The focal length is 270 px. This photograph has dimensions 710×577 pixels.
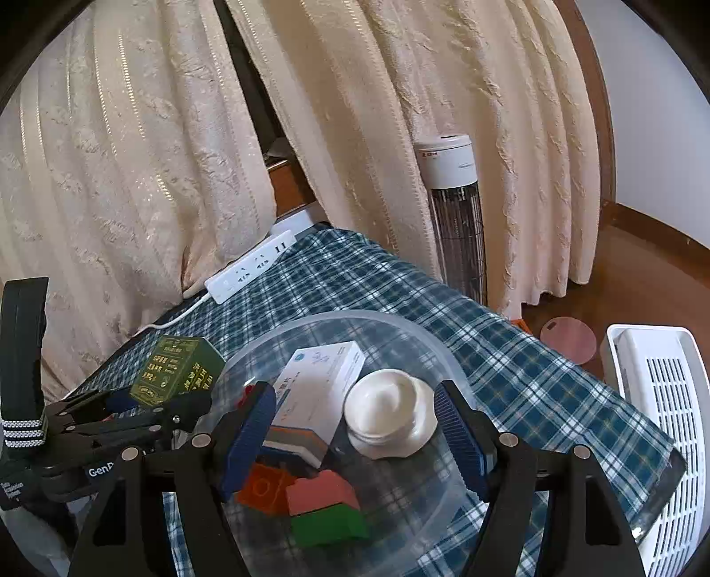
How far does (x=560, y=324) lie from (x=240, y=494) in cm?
127.6

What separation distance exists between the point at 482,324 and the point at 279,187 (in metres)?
0.479

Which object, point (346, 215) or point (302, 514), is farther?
point (346, 215)

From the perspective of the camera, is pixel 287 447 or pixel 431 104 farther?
pixel 431 104

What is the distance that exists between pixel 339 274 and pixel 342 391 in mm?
213

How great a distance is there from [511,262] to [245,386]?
31.36 inches

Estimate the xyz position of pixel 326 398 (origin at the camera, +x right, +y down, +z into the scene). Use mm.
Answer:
(-20, 56, 171)

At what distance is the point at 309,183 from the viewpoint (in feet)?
1.746

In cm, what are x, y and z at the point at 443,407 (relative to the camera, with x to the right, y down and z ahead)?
(3.3, 3.7, 9.8)

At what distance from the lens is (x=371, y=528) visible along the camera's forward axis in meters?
0.122

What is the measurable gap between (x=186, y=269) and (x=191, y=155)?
0.228 metres

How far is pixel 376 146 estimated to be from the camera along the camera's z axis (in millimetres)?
411

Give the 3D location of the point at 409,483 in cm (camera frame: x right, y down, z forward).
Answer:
(3.1, 10.3, 13.9)

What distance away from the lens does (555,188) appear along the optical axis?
731 mm

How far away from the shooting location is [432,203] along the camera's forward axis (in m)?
0.490

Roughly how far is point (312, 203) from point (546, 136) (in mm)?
826

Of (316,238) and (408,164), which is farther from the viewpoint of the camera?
(316,238)

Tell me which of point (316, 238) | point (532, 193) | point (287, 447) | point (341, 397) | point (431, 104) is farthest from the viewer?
point (532, 193)

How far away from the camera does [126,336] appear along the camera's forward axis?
1.557 feet

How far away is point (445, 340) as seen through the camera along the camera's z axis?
216 millimetres

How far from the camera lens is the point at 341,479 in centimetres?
13.2

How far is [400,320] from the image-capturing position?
208 millimetres

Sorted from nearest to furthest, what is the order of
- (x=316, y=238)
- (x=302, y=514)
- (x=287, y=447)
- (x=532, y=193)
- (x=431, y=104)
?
(x=302, y=514)
(x=287, y=447)
(x=316, y=238)
(x=431, y=104)
(x=532, y=193)
